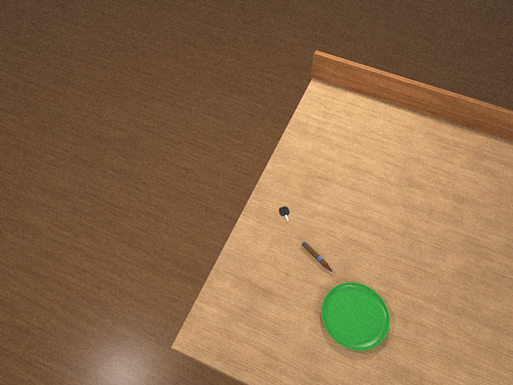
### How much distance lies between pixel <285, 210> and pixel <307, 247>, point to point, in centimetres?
13.1

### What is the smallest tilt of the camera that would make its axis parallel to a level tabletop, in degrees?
57

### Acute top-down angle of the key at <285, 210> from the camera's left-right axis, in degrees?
74

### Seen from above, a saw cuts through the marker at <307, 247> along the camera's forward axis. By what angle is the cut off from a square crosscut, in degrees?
49

